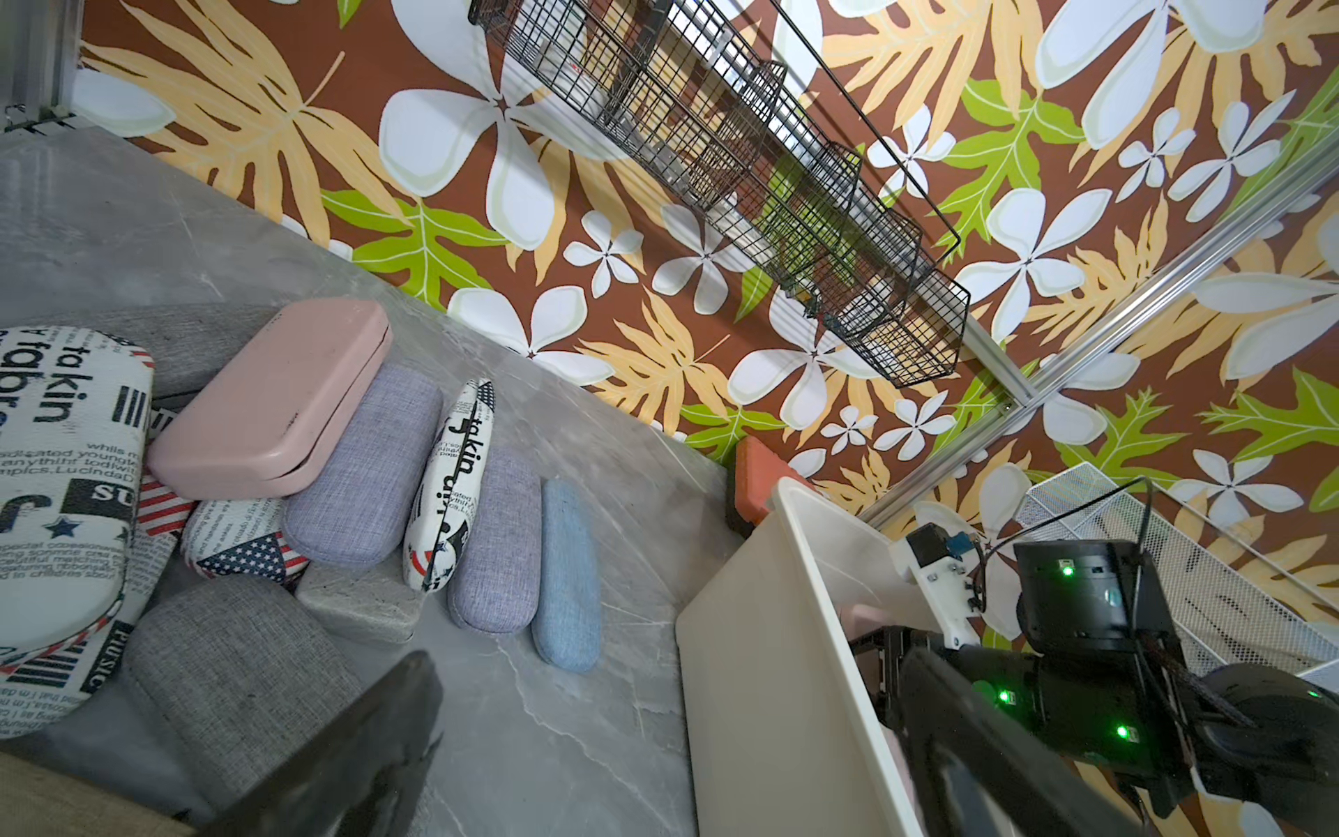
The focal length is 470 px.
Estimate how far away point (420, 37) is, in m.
0.44
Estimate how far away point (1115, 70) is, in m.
0.54
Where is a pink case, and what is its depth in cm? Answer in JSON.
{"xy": [248, 446], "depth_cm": 23.9}
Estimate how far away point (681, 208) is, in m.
0.56
